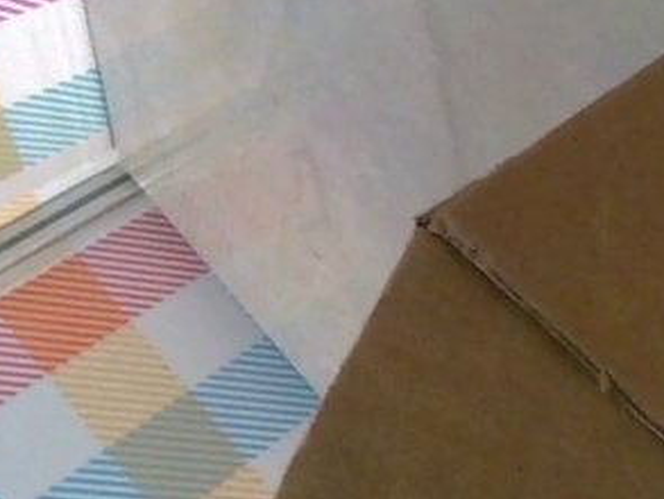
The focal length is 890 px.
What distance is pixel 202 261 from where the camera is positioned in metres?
0.903

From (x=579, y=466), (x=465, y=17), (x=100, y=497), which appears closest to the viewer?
(x=579, y=466)

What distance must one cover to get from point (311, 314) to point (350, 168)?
21.4 cm

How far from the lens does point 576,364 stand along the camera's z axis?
9.6cm

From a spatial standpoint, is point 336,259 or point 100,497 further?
point 100,497

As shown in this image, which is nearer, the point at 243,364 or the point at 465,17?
the point at 465,17

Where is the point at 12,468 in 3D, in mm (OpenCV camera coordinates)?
(-267, 187, 796)

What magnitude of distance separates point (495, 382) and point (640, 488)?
20 mm

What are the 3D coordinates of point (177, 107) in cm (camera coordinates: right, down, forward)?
(-10.5, -9.9, 66.1)

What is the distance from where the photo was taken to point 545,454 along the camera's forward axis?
0.311 feet

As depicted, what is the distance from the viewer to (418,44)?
374mm

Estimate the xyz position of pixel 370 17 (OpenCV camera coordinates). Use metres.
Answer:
(0.018, -0.100, 0.393)

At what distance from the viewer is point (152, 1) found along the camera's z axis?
583mm

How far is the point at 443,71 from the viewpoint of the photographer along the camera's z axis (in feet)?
1.215

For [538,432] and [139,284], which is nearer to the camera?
[538,432]

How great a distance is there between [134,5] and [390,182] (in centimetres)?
25.1

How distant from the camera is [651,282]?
9.8 centimetres

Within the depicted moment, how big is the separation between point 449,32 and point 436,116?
4.9cm

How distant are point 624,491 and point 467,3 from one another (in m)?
0.271

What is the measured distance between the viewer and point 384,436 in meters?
0.102

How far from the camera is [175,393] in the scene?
0.840 m

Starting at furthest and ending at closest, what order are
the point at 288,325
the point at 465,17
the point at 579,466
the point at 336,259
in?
the point at 288,325 > the point at 336,259 > the point at 465,17 > the point at 579,466

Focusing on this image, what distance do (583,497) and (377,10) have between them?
1.049 feet
